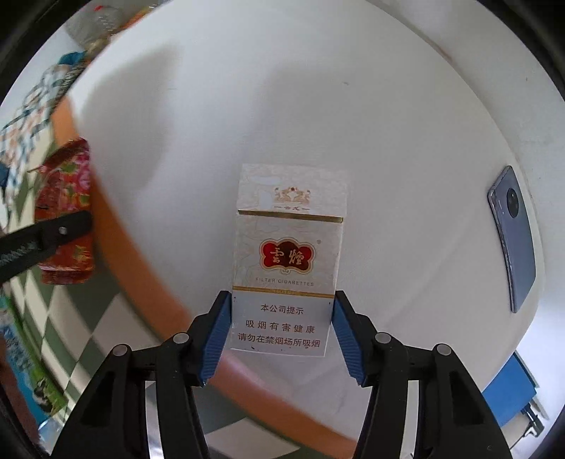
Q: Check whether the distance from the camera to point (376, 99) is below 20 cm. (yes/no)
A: Yes
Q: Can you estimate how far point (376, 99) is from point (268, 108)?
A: 7.7 cm
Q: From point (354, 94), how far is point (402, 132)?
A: 4.3 cm
